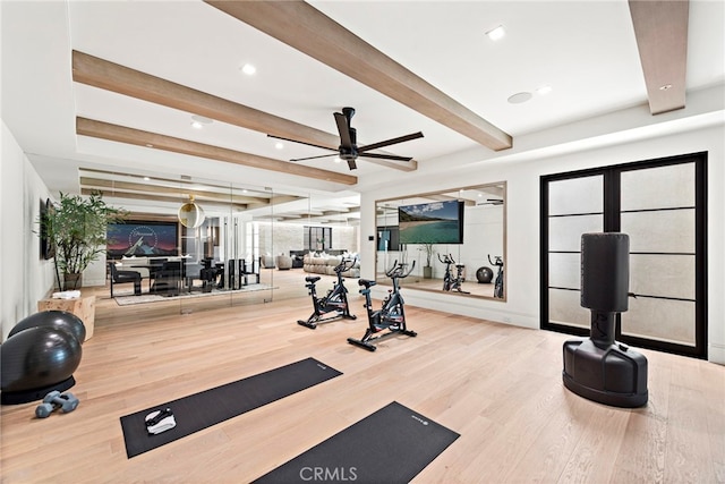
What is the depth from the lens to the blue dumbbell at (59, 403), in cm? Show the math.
Opposite edges: (35, 410), (78, 400)
Physical span across the line of sight ≈ 34.9 cm
Apparent span = √((78 − 35)² + (410 − 400)²) = 44 px
Focal length ≈ 320 px
Depth = focal length × physical span / apparent span = 320 × 34.9 / 44 = 253.8 cm
